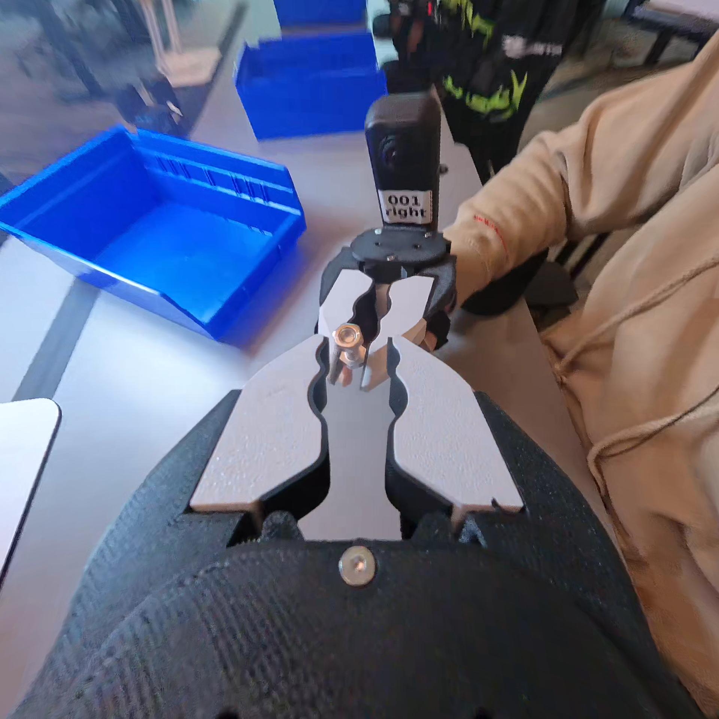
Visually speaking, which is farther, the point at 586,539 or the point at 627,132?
the point at 627,132

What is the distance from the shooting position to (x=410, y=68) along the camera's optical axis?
761 mm

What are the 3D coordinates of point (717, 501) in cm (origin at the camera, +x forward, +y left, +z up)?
(20.0, -23.7, -9.4)

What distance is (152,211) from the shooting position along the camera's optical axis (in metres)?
0.492

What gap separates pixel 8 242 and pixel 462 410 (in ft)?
2.379

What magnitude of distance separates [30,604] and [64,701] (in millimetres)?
356

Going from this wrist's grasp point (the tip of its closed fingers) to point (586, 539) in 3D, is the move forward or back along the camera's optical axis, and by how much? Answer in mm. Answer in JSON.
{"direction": "back", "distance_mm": 87}

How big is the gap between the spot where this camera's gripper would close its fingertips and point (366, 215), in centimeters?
39.4

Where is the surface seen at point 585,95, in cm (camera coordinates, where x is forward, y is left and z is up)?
(210.2, -157.2, 184.1)

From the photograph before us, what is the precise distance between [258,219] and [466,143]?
644mm

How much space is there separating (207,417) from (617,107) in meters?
0.450

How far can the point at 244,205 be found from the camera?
1.410 ft

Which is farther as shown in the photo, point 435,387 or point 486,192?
point 486,192

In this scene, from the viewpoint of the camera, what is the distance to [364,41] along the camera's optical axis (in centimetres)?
66.4

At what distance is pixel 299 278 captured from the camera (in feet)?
1.364

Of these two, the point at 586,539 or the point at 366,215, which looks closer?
the point at 586,539

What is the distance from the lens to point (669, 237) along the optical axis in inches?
9.17

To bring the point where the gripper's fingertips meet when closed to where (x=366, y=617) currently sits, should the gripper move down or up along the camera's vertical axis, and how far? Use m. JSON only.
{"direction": "down", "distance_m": 0.047}

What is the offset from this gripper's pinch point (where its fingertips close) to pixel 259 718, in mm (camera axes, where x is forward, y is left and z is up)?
(-108, 12, -52)

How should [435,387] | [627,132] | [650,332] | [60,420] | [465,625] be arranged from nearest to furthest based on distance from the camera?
1. [465,625]
2. [435,387]
3. [650,332]
4. [627,132]
5. [60,420]

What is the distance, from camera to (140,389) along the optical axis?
0.343 metres

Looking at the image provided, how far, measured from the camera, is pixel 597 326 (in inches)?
11.50

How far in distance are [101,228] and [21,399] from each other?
0.258m

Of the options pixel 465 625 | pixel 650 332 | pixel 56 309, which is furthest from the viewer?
pixel 56 309

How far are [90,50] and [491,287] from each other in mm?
4544

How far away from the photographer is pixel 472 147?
780mm

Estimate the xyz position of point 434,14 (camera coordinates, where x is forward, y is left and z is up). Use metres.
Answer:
(0.684, -0.169, 0.782)
